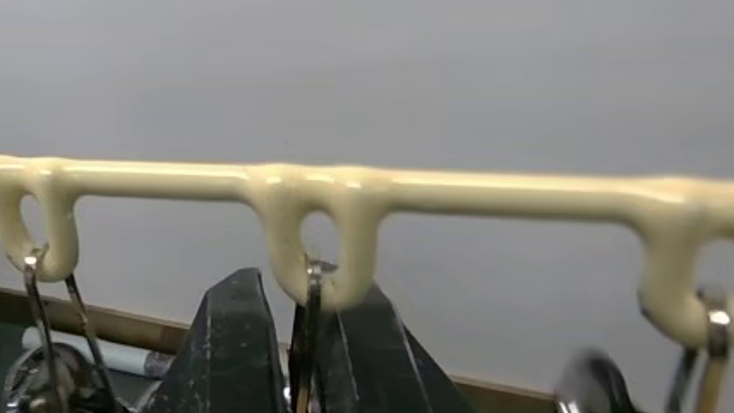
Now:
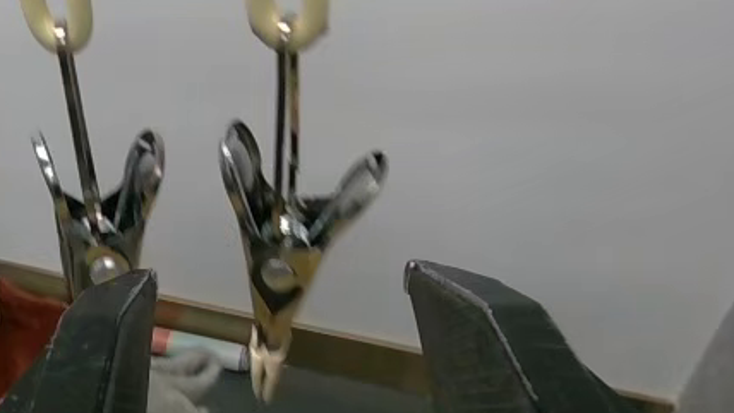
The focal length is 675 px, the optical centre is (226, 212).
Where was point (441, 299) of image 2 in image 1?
on the gripper
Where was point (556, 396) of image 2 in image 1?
on the gripper
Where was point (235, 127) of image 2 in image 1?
moved
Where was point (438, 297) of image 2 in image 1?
on the gripper
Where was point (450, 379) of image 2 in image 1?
on the gripper
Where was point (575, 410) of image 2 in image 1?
on the gripper
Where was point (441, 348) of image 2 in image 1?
on the gripper
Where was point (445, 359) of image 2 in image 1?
on the gripper
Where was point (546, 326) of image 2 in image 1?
on the gripper
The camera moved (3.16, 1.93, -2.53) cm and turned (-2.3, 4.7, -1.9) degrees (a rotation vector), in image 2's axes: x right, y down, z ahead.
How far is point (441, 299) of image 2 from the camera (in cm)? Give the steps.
Match in image 1: it moves with the camera, so can't triangulate
Depth by eye ≈ 9.2 cm
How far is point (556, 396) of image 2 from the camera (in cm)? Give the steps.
Match in image 1: it moves with the camera, so can't triangulate
Depth by eye ≈ 6.6 cm
